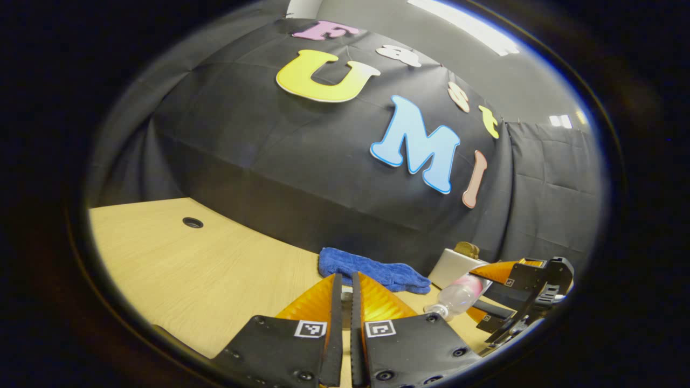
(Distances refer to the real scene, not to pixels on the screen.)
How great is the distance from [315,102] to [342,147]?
20.3 cm

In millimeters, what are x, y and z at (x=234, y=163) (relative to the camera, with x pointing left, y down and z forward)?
(335, -125, 434)

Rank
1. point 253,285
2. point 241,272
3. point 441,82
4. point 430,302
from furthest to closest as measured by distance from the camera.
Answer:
point 441,82, point 430,302, point 241,272, point 253,285

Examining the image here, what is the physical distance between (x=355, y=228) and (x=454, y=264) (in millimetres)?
399

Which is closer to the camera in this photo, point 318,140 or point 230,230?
point 230,230

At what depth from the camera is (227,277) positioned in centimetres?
20.1

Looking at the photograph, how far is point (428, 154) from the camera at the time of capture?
58.1 cm

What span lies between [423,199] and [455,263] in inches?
11.76

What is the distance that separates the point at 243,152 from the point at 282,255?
0.354 meters

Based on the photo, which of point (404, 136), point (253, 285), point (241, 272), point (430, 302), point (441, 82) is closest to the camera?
point (253, 285)

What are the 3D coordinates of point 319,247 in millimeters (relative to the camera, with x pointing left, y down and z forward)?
(78, 171, 515)

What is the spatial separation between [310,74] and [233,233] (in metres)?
0.638

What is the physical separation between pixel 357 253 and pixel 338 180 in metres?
0.271

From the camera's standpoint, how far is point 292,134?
0.468 metres

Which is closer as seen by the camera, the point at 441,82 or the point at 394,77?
the point at 394,77

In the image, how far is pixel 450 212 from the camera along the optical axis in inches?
24.19

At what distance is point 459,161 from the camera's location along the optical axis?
629 mm

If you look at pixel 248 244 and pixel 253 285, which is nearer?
pixel 253 285

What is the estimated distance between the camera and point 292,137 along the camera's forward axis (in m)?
0.470

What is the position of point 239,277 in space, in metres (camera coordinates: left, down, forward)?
(0.178, 0.148, 0.222)

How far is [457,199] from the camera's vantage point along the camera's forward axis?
2.046 ft

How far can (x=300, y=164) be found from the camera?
0.481 m

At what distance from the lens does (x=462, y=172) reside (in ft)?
2.080
